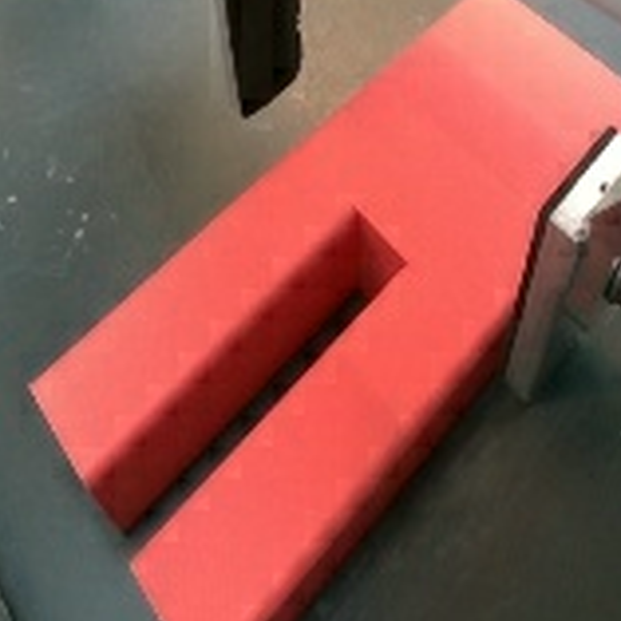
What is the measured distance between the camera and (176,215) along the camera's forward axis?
183 millimetres

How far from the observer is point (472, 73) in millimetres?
165

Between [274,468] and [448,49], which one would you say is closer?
[274,468]

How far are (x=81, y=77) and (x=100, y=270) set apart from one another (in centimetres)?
6.4

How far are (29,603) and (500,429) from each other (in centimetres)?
10.9

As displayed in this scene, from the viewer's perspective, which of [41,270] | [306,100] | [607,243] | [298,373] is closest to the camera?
[607,243]

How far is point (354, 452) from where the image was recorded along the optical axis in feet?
0.40

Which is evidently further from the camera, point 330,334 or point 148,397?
point 330,334

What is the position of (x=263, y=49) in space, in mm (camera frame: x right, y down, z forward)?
(-12, -49, 156)

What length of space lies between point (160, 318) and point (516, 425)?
8.3cm

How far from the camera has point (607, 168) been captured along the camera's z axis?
4.13 inches

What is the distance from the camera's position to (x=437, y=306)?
13.5cm

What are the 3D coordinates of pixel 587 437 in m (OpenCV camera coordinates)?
(0.064, 0.022, 0.138)

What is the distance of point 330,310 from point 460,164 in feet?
0.14

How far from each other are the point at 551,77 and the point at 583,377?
6.2 cm

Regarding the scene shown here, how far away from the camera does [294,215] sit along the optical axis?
14.9 cm

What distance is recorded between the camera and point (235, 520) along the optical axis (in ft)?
0.39

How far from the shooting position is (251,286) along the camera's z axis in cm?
14.1

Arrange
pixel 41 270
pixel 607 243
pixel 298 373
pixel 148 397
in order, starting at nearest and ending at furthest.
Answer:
pixel 607 243 < pixel 148 397 < pixel 298 373 < pixel 41 270

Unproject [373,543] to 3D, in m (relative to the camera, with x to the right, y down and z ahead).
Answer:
(0.013, 0.037, 0.129)

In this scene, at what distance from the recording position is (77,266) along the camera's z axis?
0.18m

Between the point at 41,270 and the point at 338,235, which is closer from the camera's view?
the point at 338,235
